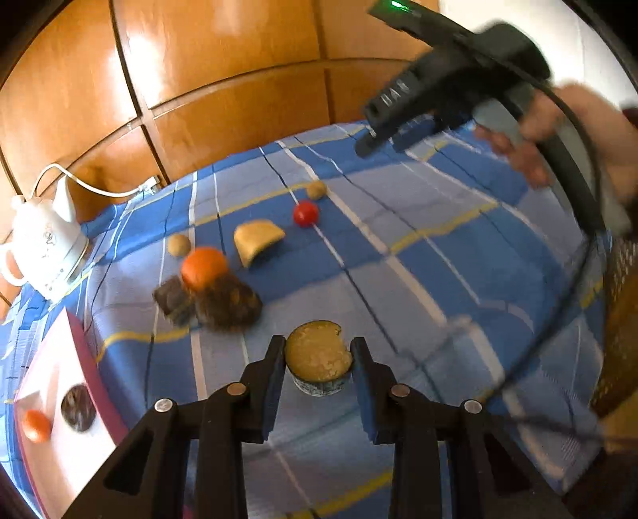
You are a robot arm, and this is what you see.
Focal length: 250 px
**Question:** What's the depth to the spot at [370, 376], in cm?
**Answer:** 8.5

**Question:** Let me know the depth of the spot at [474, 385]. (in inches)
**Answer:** 4.4

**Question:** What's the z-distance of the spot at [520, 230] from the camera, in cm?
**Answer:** 19.1

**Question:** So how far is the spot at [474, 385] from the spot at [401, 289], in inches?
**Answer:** 3.6

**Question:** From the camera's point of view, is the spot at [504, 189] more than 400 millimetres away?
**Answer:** no

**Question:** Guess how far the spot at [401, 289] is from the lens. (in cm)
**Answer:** 18.0

